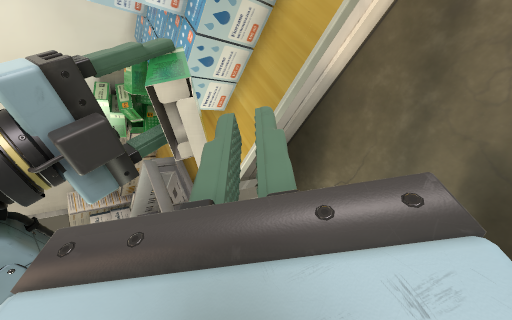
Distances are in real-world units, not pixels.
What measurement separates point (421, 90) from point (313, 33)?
754mm

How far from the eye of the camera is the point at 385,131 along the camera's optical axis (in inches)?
37.91

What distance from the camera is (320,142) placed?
119.8 centimetres

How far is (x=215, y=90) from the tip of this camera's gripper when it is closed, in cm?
31.0

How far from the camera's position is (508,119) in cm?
70.4

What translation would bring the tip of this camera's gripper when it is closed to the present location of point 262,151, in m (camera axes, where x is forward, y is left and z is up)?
(-0.043, -0.008, -0.019)

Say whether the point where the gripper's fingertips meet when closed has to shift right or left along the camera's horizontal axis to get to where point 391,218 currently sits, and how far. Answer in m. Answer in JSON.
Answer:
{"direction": "right", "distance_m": 0.036}

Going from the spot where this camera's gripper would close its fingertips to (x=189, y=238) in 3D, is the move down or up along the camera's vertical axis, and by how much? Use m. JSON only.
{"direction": "down", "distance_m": 0.043}

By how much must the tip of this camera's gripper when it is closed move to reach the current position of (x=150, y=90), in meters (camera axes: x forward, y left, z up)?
(0.027, 0.073, 0.029)

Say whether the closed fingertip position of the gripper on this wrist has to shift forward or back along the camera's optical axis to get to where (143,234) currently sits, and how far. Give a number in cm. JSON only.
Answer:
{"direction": "back", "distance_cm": 8.5}

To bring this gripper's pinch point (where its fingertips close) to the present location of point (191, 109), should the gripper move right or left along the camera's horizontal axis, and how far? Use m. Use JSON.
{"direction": "left", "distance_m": 0.036}

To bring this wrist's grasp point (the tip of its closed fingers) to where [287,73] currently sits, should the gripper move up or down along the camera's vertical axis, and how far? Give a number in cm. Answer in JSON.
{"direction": "up", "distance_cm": 10.5}

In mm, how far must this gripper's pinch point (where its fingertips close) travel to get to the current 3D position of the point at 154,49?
129

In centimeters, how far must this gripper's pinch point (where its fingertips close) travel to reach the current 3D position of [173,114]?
7.1

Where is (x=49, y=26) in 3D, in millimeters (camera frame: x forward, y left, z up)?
(484, 416, 269)

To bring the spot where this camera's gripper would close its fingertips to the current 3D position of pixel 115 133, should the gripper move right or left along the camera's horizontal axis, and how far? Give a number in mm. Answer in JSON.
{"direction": "left", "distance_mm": 101}

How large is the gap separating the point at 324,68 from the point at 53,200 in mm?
1155

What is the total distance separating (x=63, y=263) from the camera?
63mm

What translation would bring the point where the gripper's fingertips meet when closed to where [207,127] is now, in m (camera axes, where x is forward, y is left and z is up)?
(0.393, 0.105, 0.051)

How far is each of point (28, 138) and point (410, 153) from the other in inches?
41.07
